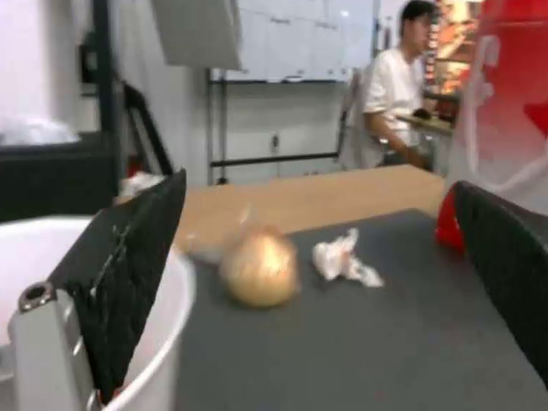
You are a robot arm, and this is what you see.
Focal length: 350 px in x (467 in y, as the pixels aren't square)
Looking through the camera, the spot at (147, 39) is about 101.3 inches away.
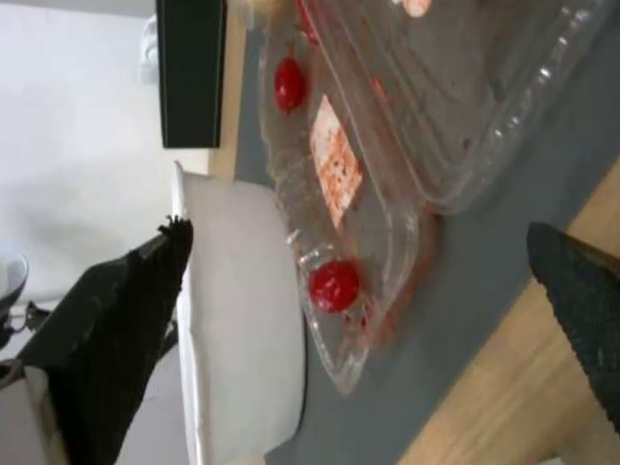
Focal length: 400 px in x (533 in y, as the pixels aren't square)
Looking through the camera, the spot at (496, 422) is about 6.6 inches away.
